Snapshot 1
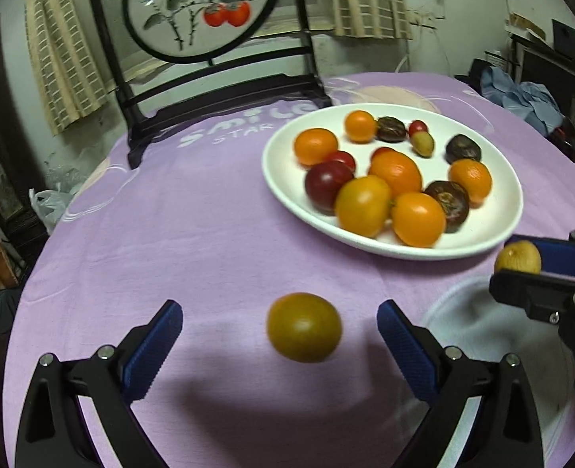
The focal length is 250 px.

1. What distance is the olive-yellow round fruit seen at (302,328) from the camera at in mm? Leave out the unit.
107
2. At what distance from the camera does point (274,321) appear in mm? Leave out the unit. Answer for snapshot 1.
113
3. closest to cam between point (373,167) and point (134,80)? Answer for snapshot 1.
point (373,167)
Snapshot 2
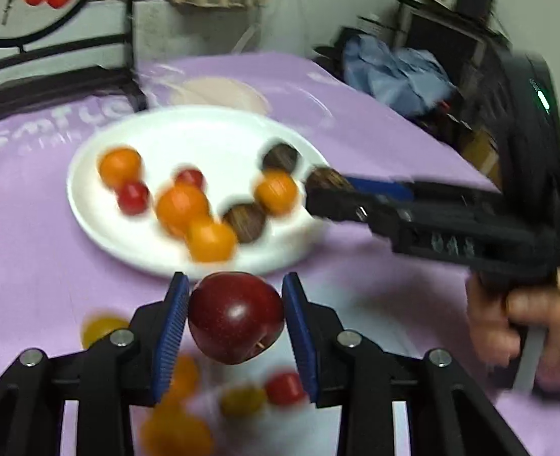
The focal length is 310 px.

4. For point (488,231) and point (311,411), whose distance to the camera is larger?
point (311,411)
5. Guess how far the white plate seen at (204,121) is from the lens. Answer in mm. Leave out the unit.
358
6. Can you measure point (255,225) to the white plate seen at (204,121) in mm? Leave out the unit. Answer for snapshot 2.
187
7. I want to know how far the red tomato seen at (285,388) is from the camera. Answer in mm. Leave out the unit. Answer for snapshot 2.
162
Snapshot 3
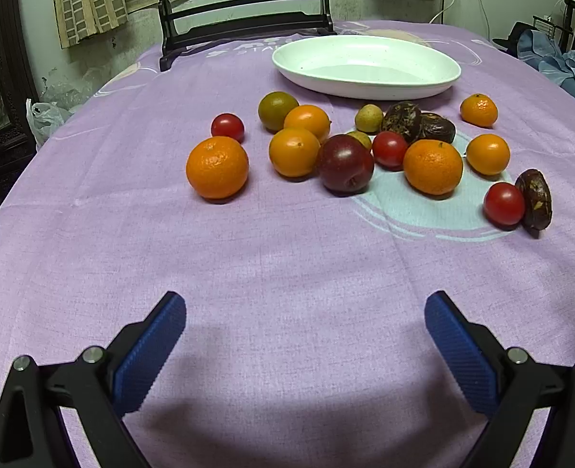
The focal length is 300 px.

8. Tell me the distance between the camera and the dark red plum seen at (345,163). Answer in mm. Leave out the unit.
177
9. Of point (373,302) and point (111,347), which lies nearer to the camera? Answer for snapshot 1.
point (111,347)
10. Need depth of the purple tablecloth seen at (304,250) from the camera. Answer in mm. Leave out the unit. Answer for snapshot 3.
169
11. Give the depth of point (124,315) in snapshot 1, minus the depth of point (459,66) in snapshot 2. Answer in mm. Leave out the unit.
-977
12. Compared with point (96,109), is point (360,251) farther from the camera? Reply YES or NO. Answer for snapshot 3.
NO
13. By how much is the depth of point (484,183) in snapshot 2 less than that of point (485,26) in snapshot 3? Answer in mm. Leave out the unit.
468
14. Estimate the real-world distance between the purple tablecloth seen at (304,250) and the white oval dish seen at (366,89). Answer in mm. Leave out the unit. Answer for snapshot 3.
183
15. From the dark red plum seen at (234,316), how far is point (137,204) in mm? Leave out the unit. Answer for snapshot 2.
163
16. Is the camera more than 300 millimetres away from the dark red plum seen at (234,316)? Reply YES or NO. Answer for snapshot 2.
NO
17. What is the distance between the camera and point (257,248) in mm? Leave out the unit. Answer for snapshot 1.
183
